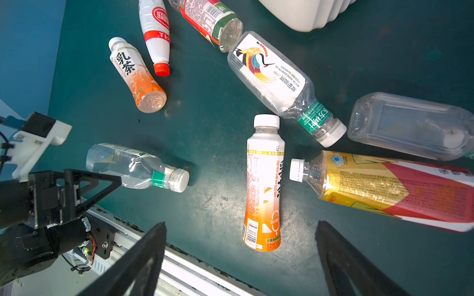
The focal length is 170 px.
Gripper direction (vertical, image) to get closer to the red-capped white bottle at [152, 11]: up.
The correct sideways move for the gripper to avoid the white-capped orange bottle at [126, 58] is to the right.
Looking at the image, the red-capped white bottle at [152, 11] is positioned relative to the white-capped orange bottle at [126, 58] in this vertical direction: up.
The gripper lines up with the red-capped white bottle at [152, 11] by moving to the left.
